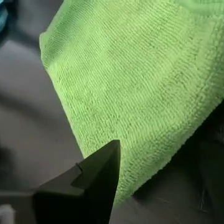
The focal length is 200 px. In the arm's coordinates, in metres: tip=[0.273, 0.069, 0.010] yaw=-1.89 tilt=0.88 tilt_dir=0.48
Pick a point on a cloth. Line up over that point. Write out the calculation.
Cloth: pixel (145, 81)
Where the gripper would land: (159, 147)
Error right in the picture ≈ -0.013 m
Error up in the picture ≈ 0.042 m
Picture right, in the arm's axes = (cos(yaw), sin(yaw)) = (cos(-1.89), sin(-1.89)) = (-0.314, -0.949)
Picture up, in the arm's axes = (-sin(yaw), cos(yaw)) = (0.949, -0.314)
Move = error right × picture right + error up × picture up = -0.013 × (-0.314, -0.949) + 0.042 × (0.949, -0.314) = (0.044, -0.001) m
Goal = tip + move = (0.273, 0.069) + (0.044, -0.001) = (0.317, 0.068) m
Distance to move = √(0.044² + (-0.001)²) = 0.044 m
Lined up before the move (within 0.02 m)? 0.044 ≥ 0.02, so no
